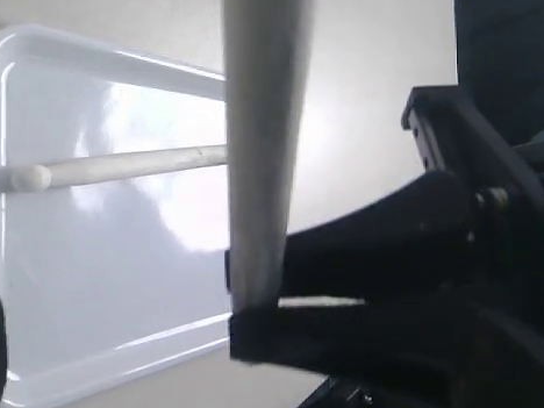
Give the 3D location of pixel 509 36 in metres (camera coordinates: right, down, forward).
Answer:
(0.507, -0.359, 1.265)

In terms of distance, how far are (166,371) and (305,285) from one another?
24.4 centimetres

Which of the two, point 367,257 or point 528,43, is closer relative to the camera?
point 367,257

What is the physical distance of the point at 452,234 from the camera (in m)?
0.16

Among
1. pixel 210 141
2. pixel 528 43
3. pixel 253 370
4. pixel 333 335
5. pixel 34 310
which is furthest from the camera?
pixel 528 43

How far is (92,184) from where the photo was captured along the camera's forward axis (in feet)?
1.04

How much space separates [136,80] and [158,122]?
31mm

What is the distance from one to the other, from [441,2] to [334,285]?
0.76 m

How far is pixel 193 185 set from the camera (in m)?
0.39

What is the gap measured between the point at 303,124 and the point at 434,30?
15.08 inches

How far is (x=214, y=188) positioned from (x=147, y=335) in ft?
0.37

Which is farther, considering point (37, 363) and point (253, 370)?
point (253, 370)

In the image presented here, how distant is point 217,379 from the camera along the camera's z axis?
41.9 centimetres

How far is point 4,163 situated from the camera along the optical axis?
0.896 feet

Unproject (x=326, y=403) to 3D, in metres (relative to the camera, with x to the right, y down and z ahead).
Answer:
(0.049, 0.184, 0.542)

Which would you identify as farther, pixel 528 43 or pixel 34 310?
pixel 528 43

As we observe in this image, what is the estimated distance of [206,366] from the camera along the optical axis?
0.41 meters

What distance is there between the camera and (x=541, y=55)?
128.3 centimetres

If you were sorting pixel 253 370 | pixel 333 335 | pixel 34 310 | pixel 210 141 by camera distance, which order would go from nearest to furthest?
pixel 333 335
pixel 34 310
pixel 210 141
pixel 253 370

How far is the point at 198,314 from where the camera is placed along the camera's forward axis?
0.40 metres

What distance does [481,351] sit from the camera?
0.10 m

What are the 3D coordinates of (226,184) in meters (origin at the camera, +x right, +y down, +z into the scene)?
(-0.034, -0.015, 0.420)

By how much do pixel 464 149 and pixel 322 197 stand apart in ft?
1.21
